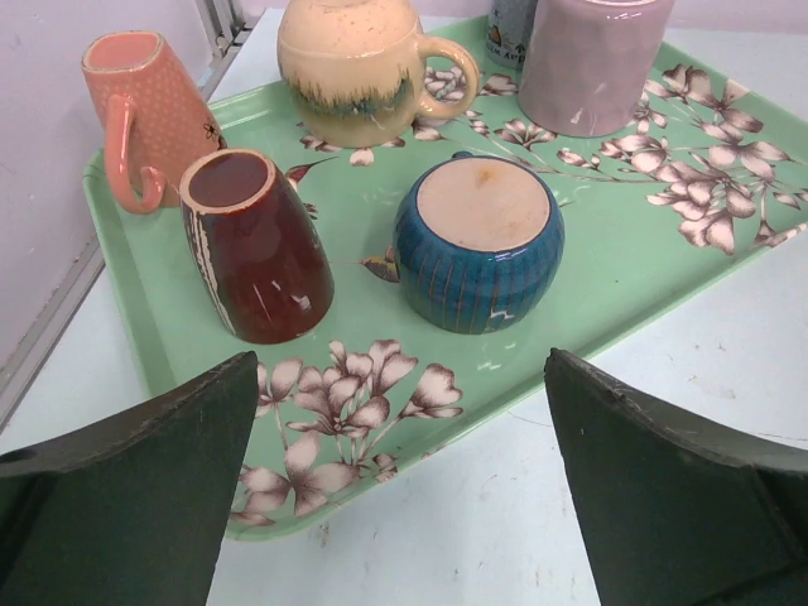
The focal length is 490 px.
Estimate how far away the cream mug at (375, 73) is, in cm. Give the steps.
True size ≈ 12.7 cm
Edges: (282, 73), (479, 73)
Apparent size = 479 - 282 = 197 px
Distance = focal length * true size / apparent size = 490 * 12.7 / 197 = 31.6 cm
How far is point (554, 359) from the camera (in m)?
0.14
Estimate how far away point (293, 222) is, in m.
0.23
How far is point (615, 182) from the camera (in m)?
0.33
